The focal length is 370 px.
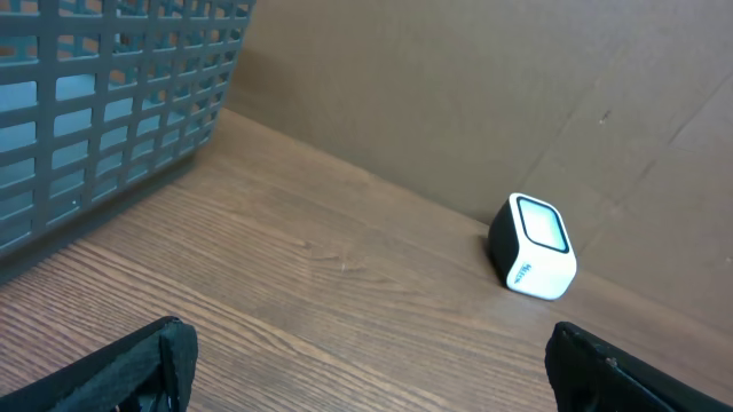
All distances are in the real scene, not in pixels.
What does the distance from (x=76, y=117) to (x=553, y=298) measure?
1.736 feet

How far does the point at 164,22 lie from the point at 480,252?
458 mm

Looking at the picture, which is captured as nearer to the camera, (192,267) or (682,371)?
(192,267)

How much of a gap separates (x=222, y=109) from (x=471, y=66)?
1.334 ft

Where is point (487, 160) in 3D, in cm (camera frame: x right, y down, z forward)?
(19.1, -7.4, 59.5)

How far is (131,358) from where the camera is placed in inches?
2.89

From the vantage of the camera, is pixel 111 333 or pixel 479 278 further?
pixel 479 278

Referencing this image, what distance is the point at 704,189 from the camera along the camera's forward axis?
1.780ft

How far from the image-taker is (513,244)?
18.94 inches

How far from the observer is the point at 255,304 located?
1.025 feet

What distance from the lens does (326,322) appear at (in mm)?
326

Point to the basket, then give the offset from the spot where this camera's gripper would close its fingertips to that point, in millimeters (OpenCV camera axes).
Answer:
(103, 103), offset (-166, -99, 138)

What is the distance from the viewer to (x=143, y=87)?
0.864 ft

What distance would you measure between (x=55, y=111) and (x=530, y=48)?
1.758ft

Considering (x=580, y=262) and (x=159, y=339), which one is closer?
(x=159, y=339)

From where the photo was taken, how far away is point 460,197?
629mm

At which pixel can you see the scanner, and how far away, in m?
(535,247), 0.467 m

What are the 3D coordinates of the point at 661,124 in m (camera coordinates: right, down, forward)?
(0.414, -0.117, 0.519)

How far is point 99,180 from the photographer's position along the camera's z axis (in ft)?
0.880
